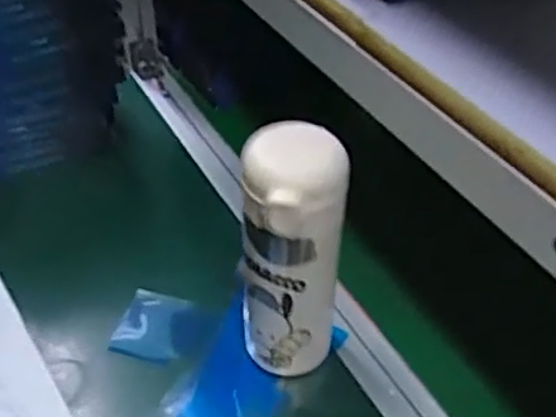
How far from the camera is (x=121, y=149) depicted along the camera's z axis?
71.9 centimetres

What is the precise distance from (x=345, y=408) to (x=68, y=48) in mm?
398

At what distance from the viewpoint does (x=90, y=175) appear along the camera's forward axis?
0.716 metres

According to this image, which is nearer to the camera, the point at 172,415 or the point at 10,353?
the point at 10,353

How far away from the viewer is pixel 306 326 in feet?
1.604

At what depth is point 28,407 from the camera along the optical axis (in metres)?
0.328

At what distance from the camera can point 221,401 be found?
1.636 feet

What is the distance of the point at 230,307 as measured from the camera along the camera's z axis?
0.573m

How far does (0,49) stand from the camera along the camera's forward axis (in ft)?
2.052

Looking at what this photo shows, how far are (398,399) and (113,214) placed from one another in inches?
13.96

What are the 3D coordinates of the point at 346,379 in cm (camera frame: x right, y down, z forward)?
(5.1, 12.6, 52.9)

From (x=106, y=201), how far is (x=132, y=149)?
5.8 cm

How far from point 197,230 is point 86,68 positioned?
7.51 inches

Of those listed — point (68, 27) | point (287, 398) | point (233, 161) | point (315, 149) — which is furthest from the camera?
point (233, 161)

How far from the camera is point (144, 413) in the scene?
487 mm

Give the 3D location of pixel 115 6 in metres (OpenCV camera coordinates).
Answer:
(-0.150, -0.186, 0.661)

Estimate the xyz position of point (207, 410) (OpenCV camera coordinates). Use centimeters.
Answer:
(-4.8, 13.8, 49.2)

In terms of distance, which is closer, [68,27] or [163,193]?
[68,27]

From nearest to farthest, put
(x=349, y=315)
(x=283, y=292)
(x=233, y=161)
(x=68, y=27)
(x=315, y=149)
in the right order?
1. (x=315, y=149)
2. (x=283, y=292)
3. (x=349, y=315)
4. (x=68, y=27)
5. (x=233, y=161)

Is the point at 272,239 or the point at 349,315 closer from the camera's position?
the point at 272,239

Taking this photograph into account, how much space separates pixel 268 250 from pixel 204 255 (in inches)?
11.50

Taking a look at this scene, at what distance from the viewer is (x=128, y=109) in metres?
0.719

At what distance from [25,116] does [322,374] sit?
36.6 centimetres
